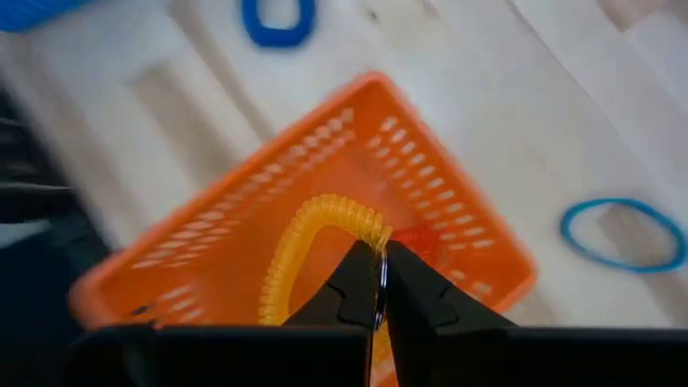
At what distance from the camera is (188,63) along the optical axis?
20.5 cm

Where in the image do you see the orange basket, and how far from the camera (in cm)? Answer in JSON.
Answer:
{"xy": [215, 253], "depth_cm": 19.2}

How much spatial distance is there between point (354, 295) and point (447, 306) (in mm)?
18

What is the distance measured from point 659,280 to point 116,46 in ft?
1.14

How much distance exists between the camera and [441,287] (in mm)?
73

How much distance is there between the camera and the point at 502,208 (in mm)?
204

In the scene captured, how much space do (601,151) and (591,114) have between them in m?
0.02

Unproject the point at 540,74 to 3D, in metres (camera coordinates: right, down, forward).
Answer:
(0.119, -0.073, 0.213)

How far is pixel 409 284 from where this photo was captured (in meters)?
0.07

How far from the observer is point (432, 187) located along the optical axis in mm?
167

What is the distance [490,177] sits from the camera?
8.10 inches

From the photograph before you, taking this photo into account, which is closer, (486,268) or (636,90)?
(486,268)

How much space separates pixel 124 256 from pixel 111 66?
13.0 cm

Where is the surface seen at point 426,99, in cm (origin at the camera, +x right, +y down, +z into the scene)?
(4.8, -5.7, 20.9)

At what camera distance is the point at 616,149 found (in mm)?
210

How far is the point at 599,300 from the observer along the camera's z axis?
0.660ft

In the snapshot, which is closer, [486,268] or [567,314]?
[486,268]
